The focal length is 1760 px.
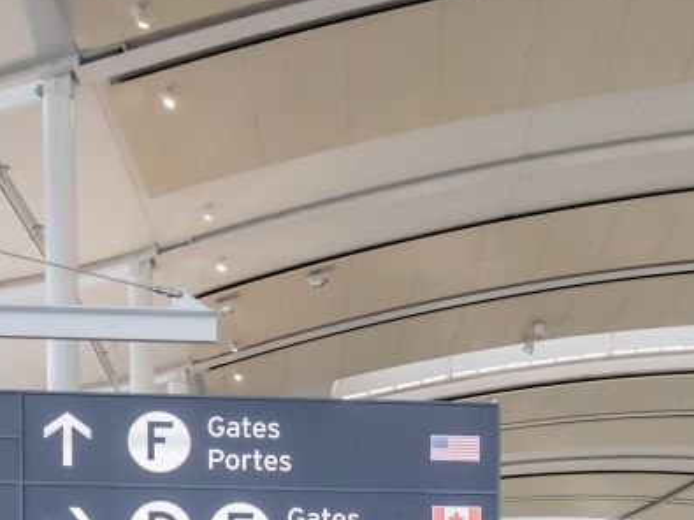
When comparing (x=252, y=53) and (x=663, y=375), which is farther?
(x=663, y=375)

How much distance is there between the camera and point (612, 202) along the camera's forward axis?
69.8 feet

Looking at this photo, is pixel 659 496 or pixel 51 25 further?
pixel 659 496

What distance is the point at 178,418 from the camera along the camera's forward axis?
8123mm

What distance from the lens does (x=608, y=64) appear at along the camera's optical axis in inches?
651

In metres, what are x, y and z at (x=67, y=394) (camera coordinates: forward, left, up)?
(8.02, 1.28, -0.61)

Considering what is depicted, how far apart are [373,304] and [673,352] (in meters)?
6.47

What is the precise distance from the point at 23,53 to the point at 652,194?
917 cm

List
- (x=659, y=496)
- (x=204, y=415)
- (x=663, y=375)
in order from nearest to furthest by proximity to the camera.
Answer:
(x=204, y=415) < (x=663, y=375) < (x=659, y=496)

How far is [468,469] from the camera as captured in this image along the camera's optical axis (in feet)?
27.1

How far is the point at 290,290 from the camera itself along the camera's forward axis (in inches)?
914

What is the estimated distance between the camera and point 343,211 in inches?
783

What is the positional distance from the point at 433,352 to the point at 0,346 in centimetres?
732

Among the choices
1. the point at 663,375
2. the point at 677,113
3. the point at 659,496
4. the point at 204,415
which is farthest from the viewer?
the point at 659,496

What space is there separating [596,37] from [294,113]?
2900 mm

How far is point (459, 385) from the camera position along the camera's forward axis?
30.6m

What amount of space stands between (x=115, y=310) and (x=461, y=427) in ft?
5.94

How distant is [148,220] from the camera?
19.2 m

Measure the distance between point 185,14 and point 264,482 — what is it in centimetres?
686

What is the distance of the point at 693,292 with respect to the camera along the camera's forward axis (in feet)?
81.5

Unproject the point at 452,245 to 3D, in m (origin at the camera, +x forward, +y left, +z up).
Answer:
(22.16, -1.32, 0.19)

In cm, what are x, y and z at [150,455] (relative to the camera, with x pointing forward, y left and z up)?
(809, 91, -90)

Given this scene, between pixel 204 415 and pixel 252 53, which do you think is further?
pixel 252 53
